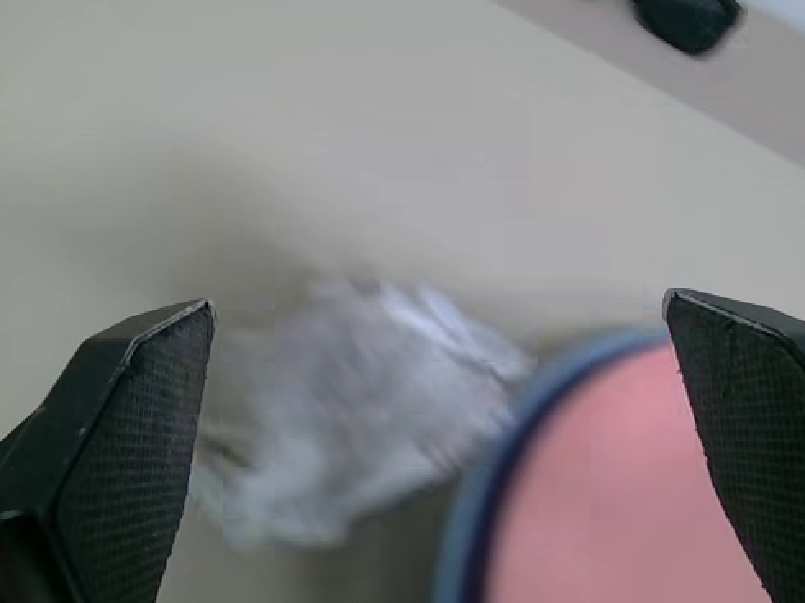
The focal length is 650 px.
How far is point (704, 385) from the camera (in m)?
0.090
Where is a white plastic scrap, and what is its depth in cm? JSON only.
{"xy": [341, 410], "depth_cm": 14.8}
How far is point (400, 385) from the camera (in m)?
0.152
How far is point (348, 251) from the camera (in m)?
0.211
